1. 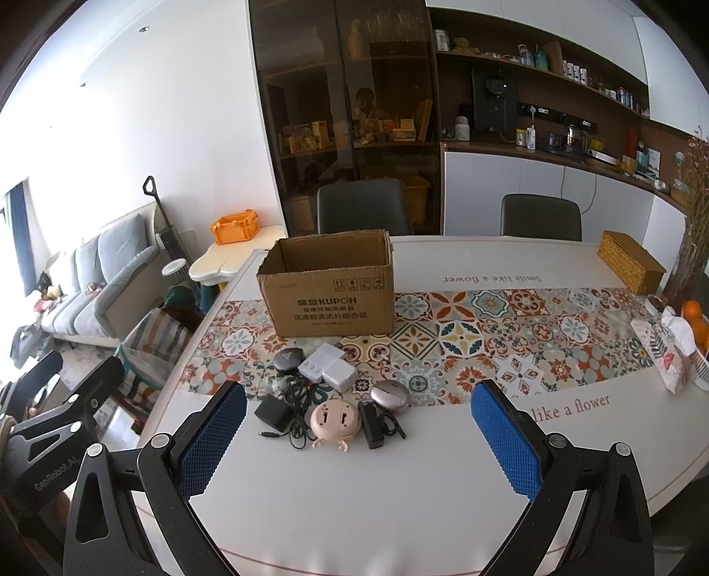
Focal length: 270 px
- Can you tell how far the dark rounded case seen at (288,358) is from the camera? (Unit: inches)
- 18.0 inches
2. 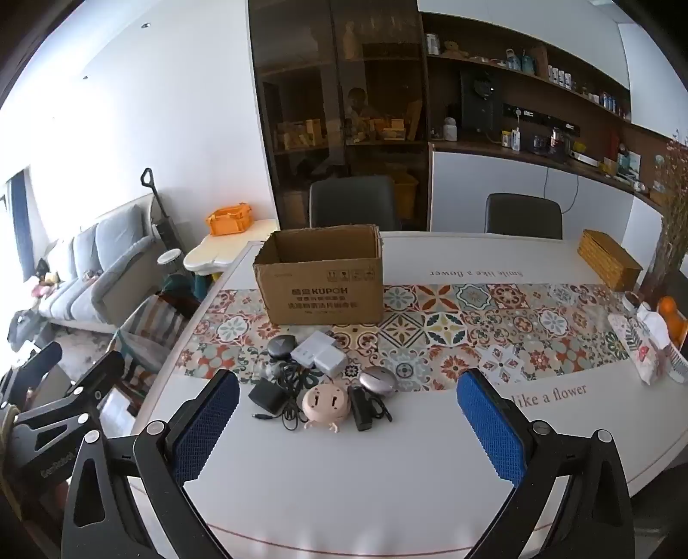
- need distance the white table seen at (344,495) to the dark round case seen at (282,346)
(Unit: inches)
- 11.0 inches
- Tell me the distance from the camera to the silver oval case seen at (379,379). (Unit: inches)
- 15.4 inches
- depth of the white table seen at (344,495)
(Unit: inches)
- 11.0 inches
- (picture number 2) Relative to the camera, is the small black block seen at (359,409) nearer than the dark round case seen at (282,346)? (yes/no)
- yes
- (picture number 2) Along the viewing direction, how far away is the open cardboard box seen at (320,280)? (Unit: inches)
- 18.3 inches
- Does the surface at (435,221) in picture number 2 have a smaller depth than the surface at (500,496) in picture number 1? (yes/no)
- no
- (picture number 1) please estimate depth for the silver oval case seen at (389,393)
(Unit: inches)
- 15.0 inches
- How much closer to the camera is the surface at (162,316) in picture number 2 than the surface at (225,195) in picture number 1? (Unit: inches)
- 42.1 inches
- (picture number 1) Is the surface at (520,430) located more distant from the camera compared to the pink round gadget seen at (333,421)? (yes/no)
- no
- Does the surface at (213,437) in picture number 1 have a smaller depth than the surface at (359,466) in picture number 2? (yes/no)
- yes
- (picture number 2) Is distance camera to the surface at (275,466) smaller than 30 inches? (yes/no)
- yes
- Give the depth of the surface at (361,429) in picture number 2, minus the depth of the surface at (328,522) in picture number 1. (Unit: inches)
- 3.4 inches
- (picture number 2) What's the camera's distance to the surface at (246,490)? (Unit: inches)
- 11.1 inches
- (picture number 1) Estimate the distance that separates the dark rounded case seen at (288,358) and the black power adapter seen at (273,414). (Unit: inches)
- 4.4 inches
